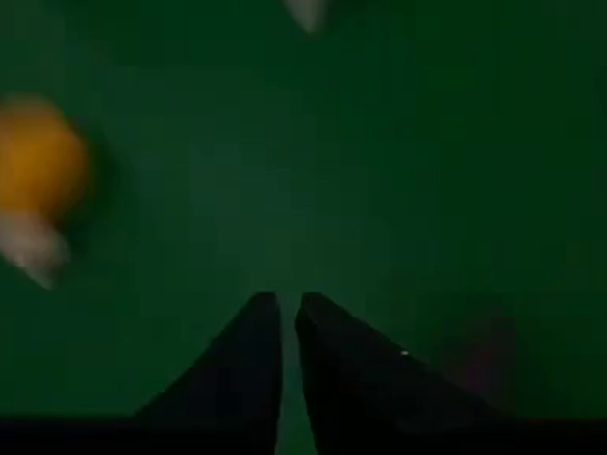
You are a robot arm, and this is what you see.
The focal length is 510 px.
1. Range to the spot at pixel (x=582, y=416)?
20.4 cm
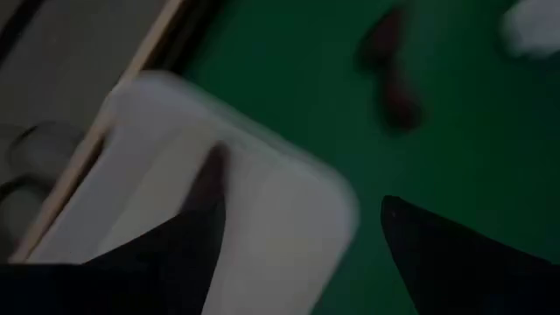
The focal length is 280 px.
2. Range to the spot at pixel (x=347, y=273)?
21.6 cm
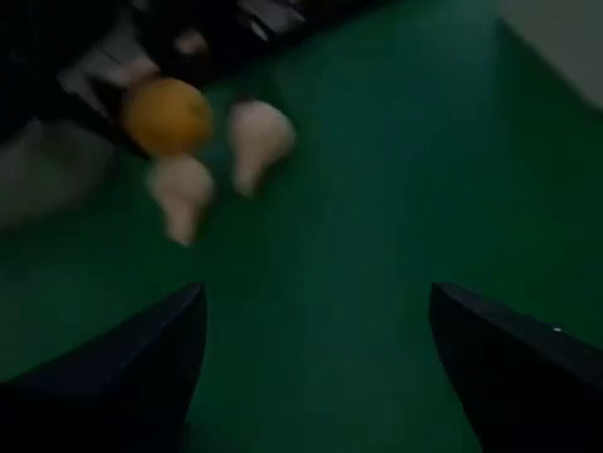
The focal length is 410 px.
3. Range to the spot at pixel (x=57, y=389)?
4.8 cm
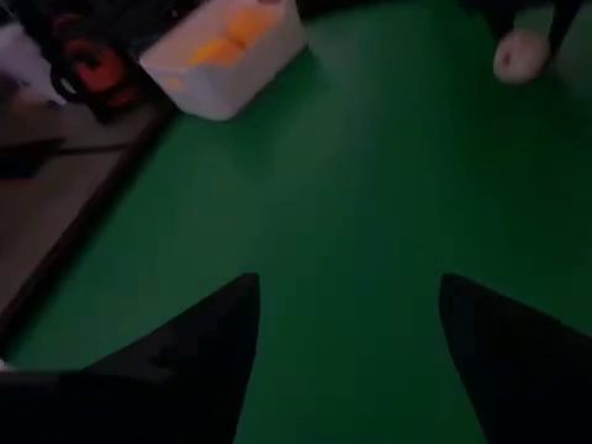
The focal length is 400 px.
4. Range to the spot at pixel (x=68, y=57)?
263.0 cm
